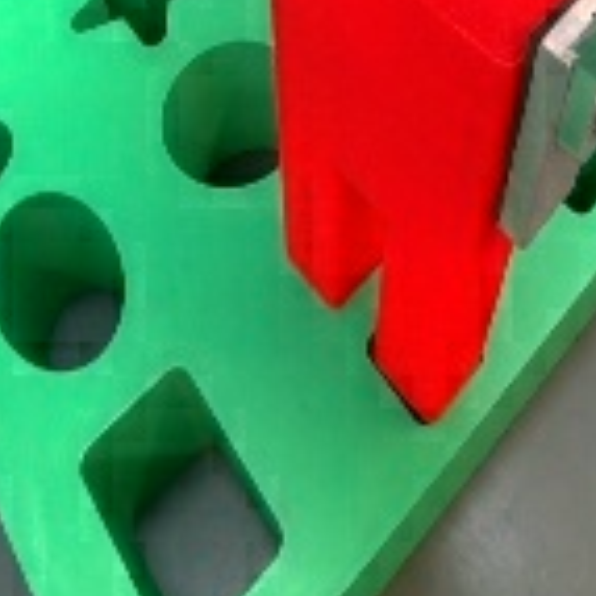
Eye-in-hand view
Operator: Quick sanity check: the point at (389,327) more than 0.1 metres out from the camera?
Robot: yes
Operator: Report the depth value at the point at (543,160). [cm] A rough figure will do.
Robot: 11 centimetres
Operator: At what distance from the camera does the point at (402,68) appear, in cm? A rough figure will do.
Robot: 12 centimetres
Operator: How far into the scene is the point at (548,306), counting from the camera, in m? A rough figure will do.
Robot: 0.20 metres
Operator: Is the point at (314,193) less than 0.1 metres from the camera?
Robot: no
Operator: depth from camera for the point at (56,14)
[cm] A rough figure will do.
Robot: 26 centimetres
